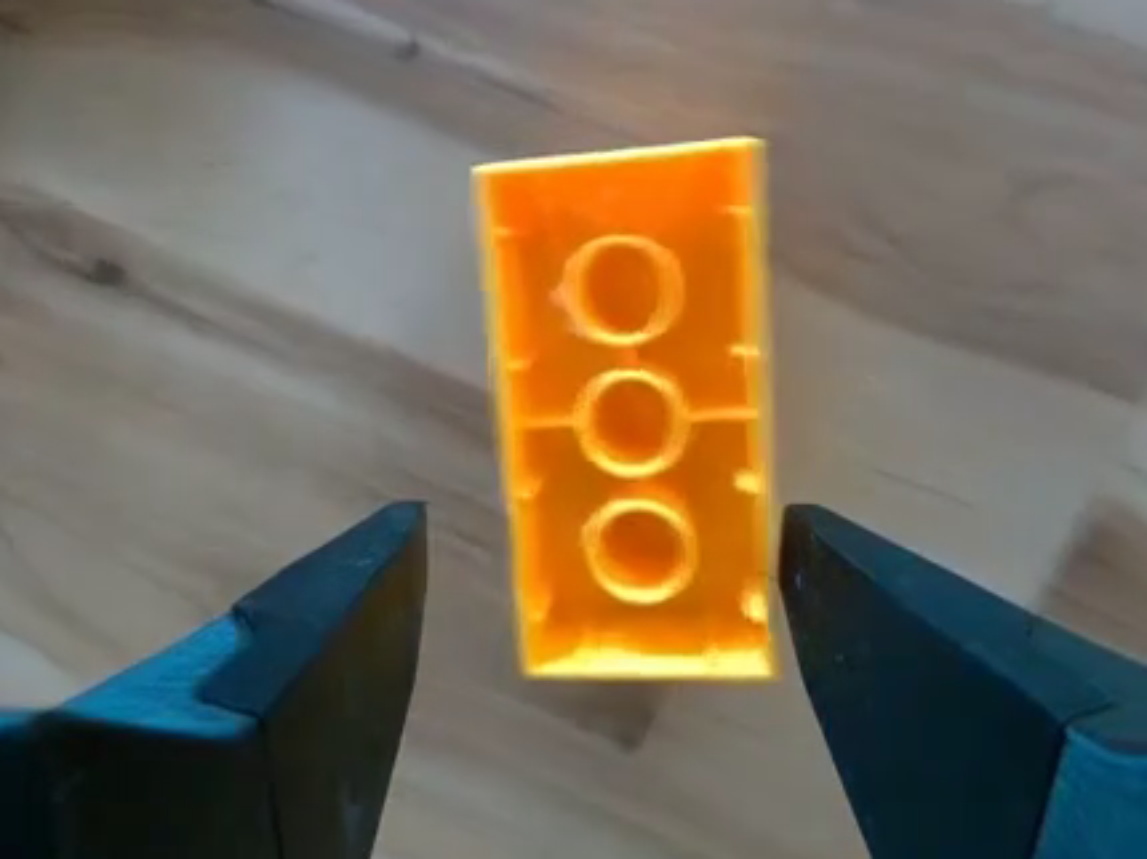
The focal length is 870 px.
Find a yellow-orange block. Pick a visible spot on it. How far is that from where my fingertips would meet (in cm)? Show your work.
Where the fingertips would meet: pixel (619, 546), depth ≈ 11.0 cm
Yellow-orange block: pixel (630, 414), depth ≈ 10.2 cm
Ahead = object depth - fingertip depth = 10.2 - 11.0 = -0.8 cm
Right of the fingertips ≈ 0.1 cm
Down from the fingertips ≈ -1.7 cm
Straight-line distance = √(ahead² + right² + down²) = √((-0.8)² + 0.1² + (-1.7)²) = 1.9 cm
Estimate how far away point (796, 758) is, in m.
0.133
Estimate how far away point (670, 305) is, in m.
0.098
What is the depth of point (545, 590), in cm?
10.6
